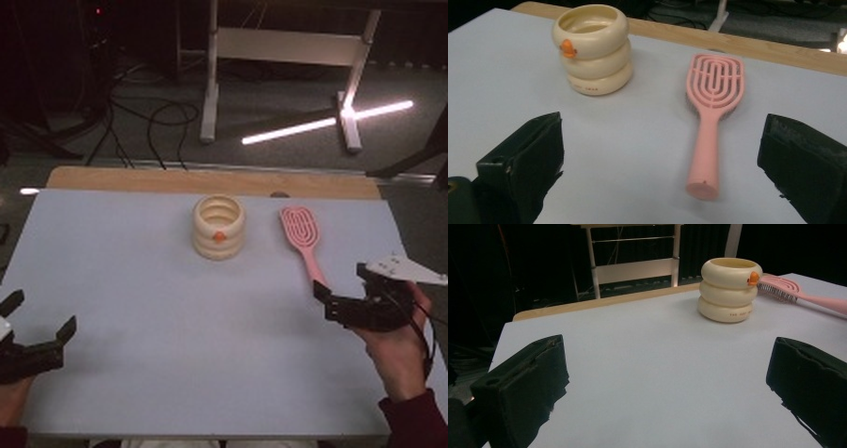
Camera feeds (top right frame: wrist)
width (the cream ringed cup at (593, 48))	9.2 centimetres.
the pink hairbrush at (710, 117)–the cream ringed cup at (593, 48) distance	16.2 centimetres.
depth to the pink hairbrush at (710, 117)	27.7 centimetres.
